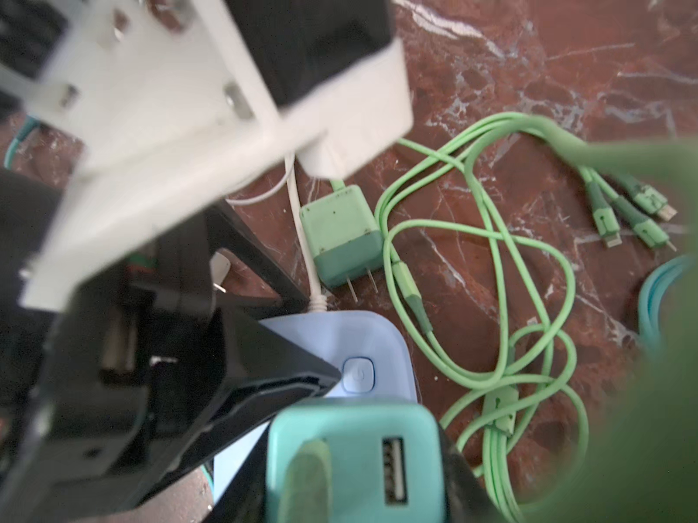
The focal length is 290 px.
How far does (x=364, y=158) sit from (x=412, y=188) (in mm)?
132

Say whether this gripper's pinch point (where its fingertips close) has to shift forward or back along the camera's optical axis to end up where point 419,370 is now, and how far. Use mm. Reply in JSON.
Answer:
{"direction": "forward", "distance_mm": 73}

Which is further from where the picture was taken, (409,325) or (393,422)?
(409,325)

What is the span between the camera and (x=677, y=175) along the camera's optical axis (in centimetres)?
18.0

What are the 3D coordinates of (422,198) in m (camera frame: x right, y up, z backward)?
(0.049, 0.039, -0.198)

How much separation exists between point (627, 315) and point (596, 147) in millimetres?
102

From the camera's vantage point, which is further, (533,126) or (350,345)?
(533,126)

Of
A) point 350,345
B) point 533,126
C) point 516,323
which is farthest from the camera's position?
point 533,126

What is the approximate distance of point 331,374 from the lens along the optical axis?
12.6cm

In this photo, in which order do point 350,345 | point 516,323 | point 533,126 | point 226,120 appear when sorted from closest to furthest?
point 226,120
point 350,345
point 516,323
point 533,126

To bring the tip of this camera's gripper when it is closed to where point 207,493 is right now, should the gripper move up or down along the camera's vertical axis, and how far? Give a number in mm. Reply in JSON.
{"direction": "down", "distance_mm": 70}

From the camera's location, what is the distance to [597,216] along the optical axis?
0.569 feet

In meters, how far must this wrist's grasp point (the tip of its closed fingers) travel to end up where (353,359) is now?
0.05

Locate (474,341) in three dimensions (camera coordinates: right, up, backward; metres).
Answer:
(0.072, -0.043, -0.168)

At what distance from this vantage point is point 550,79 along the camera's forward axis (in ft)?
0.69

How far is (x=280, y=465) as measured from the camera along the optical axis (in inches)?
2.61

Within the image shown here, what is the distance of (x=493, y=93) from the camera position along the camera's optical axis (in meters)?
0.21

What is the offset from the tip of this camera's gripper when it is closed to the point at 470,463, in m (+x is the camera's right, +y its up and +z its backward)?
(0.063, -0.046, -0.056)

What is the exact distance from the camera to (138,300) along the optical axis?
0.07 meters

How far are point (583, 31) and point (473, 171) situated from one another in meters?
0.14

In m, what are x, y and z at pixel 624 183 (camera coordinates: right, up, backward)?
(0.167, 0.044, -0.178)

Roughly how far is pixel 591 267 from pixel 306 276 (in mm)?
170

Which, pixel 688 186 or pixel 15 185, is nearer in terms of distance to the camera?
pixel 15 185

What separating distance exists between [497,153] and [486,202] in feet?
0.13

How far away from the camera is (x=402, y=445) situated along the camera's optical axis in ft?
0.22

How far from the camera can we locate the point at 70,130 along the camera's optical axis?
0.06 meters
